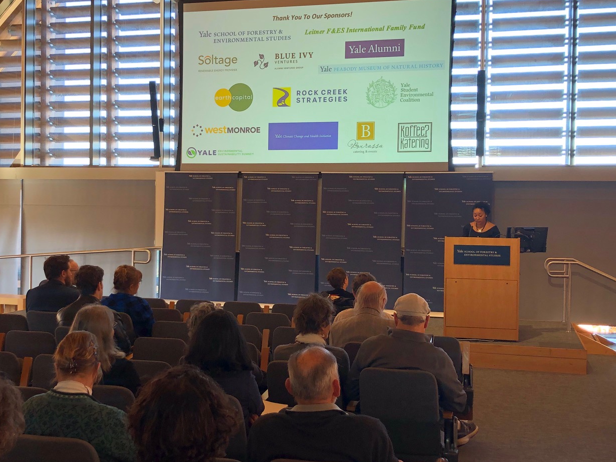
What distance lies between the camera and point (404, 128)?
997cm

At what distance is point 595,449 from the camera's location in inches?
188

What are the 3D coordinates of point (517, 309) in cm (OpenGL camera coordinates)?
(219, -82, -726)

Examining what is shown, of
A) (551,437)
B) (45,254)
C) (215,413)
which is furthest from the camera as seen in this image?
(45,254)

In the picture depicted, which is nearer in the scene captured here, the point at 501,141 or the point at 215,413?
the point at 215,413

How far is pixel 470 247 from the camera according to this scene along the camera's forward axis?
730 centimetres

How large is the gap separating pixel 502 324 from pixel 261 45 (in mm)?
5601

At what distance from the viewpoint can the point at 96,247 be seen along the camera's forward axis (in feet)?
38.4

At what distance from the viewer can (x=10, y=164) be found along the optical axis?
12.3 m

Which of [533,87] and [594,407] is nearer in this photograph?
[594,407]

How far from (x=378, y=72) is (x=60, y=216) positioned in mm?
5928

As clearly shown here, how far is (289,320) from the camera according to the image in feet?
20.9

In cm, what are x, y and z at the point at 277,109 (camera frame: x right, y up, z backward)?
(-45, 181, -1035)

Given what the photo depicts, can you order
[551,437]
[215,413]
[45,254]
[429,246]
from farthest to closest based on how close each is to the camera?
1. [45,254]
2. [429,246]
3. [551,437]
4. [215,413]

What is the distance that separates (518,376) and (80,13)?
31.1ft

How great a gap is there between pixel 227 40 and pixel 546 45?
4706 millimetres

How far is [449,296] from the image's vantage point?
7461 millimetres

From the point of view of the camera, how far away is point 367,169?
10.1 metres

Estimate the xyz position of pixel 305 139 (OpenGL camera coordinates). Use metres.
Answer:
(-0.03, 1.35, -10.27)

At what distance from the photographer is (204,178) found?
1066 cm

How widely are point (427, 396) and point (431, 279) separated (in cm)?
637

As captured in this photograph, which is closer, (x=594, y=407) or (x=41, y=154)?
(x=594, y=407)

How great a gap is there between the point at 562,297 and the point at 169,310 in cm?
605
